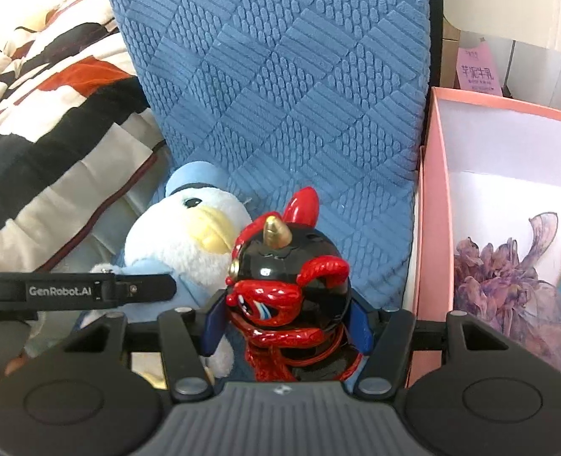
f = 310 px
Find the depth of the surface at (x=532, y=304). approx. 8.0 in
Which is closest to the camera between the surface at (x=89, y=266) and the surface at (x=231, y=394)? the surface at (x=231, y=394)
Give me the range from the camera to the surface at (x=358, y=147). approx. 12.8 in
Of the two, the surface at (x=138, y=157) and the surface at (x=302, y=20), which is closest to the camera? the surface at (x=302, y=20)
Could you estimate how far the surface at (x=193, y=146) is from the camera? approx. 16.4 in
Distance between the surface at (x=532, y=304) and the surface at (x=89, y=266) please approx. 19.1 in
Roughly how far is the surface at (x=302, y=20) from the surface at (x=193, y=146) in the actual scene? approx. 9.4 in
